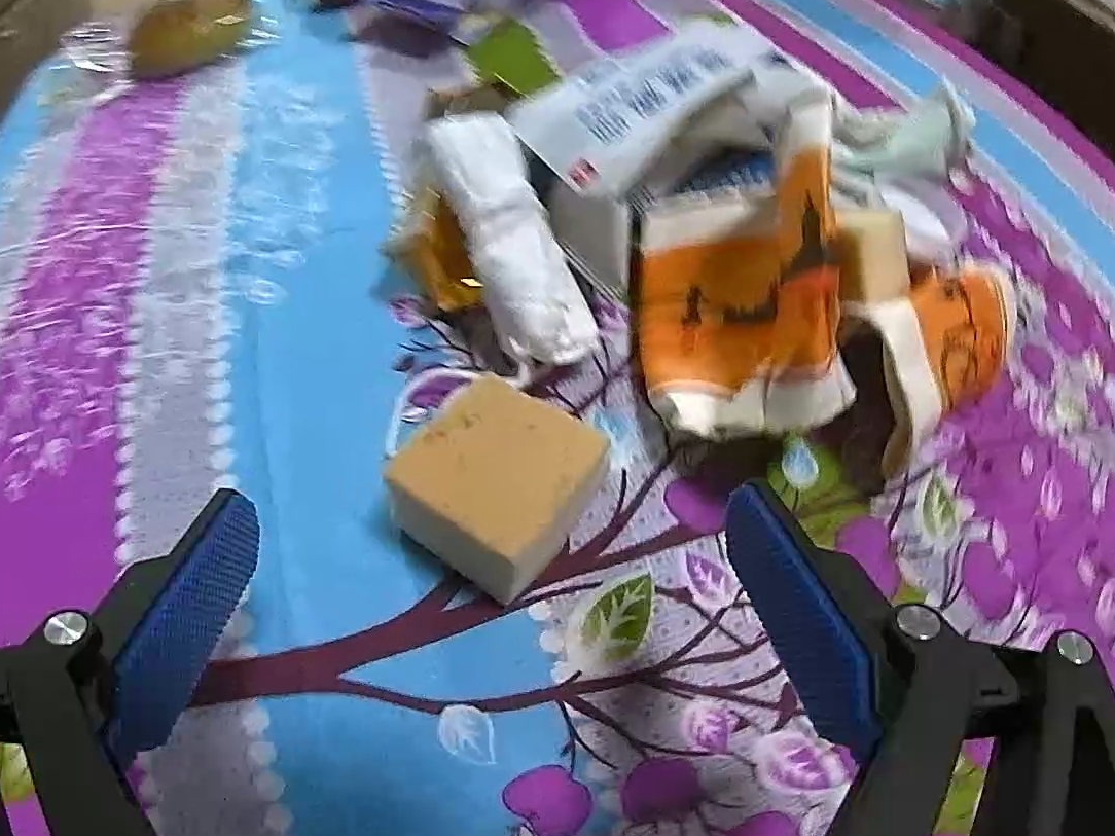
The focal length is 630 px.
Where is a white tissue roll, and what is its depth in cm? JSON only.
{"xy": [509, 237], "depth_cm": 18.4}
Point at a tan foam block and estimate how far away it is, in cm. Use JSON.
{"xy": [494, 494], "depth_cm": 13.5}
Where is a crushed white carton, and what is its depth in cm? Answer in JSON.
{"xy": [643, 113], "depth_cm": 18.8}
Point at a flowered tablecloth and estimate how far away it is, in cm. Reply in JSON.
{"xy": [129, 288], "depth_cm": 22.9}
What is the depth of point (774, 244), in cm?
17.6
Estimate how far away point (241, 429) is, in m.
0.185
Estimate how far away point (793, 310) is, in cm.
14.4
